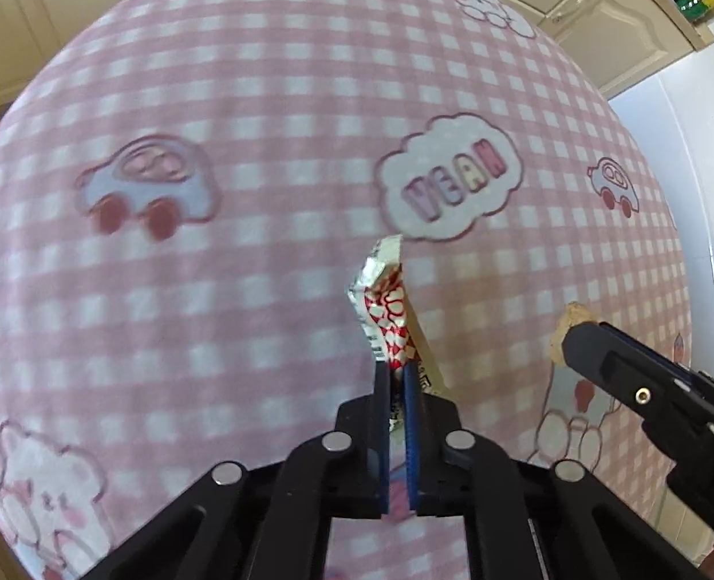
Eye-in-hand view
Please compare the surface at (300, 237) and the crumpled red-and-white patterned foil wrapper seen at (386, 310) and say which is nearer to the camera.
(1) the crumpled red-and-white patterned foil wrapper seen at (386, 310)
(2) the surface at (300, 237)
1
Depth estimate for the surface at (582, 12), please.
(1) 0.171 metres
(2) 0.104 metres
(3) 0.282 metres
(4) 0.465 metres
4
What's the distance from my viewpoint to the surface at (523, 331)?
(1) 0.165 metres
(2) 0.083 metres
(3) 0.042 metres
1
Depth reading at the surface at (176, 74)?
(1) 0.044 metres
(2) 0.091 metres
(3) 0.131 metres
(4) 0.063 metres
3
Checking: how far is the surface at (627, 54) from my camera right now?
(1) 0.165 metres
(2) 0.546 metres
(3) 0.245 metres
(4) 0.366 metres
2
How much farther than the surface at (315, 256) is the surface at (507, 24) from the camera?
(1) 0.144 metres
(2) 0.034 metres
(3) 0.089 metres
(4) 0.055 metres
4
